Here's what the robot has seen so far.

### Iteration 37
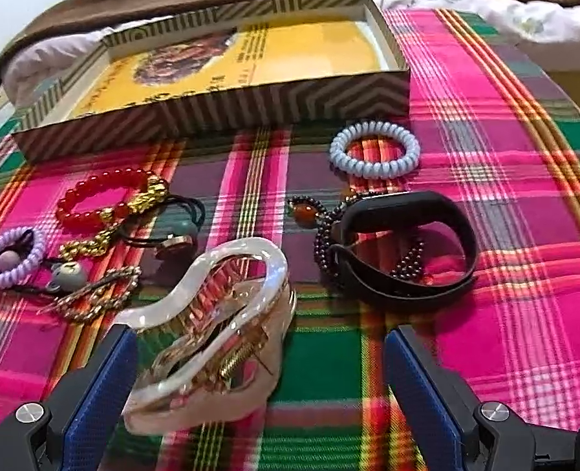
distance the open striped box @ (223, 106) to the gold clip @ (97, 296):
5.9 in
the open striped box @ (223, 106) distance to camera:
10.1 in

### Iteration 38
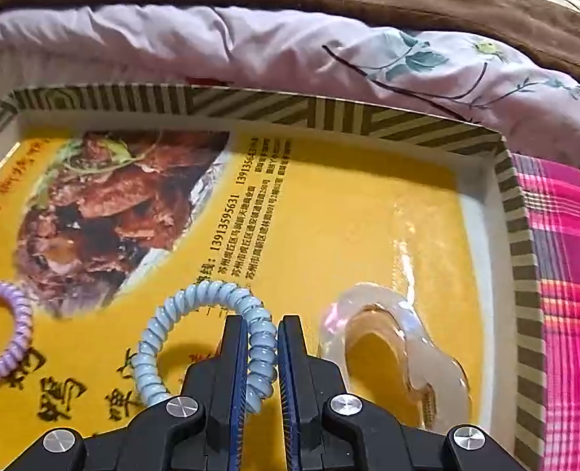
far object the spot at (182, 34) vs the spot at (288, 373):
The spot at (182, 34)
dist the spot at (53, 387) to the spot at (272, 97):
7.1 in
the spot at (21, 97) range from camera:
9.0 in
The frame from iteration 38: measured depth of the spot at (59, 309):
6.4 in

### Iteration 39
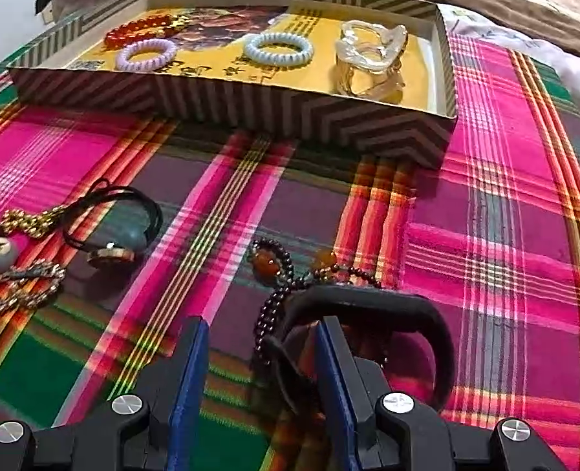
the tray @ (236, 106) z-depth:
8.5 in
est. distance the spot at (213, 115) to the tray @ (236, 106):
0.7 in
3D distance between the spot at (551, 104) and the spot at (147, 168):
13.0 in
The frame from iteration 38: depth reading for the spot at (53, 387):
5.5 in
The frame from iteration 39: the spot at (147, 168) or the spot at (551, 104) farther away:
The spot at (551, 104)

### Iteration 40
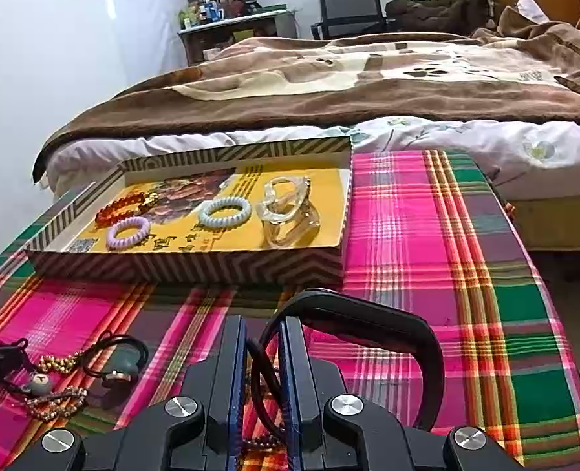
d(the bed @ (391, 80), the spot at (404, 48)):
32.1 in
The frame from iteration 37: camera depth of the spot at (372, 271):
6.2 in
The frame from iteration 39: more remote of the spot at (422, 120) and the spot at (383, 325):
The spot at (422, 120)
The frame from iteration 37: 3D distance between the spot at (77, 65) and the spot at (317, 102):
11.7 in
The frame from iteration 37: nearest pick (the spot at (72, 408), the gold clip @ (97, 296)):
The spot at (72, 408)
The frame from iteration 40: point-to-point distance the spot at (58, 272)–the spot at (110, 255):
3.5 in
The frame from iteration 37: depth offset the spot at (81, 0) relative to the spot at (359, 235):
22.8 in
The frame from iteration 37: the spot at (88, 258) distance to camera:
8.3 in
